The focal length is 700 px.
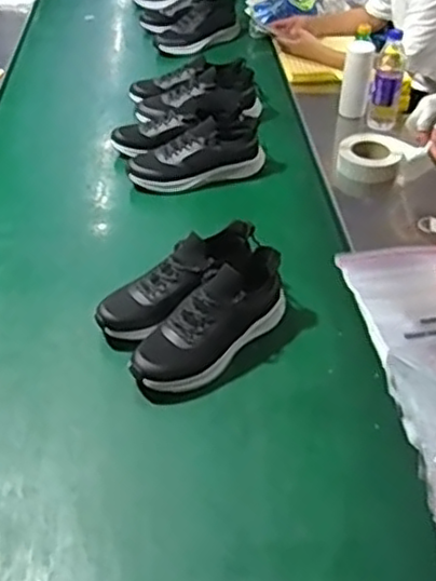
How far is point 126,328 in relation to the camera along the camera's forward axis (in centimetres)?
112.7

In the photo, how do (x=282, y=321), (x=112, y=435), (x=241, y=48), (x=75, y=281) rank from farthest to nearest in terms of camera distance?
(x=241, y=48), (x=75, y=281), (x=282, y=321), (x=112, y=435)

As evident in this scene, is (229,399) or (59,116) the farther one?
(59,116)

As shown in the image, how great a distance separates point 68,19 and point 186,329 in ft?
5.472

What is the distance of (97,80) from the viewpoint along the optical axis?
1958mm

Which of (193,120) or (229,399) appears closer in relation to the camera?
(229,399)

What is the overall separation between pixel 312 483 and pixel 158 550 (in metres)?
0.221

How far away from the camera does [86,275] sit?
4.334ft

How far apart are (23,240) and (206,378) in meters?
0.545

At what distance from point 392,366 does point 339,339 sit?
12.8 cm

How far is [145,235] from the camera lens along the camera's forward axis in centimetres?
141.4

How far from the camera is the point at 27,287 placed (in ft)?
4.198

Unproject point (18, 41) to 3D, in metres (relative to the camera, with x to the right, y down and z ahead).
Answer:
(-0.634, -0.793, 2.130)

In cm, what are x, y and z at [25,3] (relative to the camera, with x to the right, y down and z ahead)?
(-67.7, -100.9, 234.5)

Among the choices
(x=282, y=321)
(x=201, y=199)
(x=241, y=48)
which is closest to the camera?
(x=282, y=321)

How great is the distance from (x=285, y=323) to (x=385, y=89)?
70.2cm

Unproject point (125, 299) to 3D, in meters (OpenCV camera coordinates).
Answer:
(-0.152, 0.015, 1.149)

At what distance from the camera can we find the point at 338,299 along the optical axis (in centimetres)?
120.5

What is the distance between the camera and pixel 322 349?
113.4 cm

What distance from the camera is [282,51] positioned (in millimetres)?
1985

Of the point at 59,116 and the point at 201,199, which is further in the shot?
the point at 59,116

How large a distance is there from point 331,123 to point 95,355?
0.983 meters

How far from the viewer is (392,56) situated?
5.123 ft
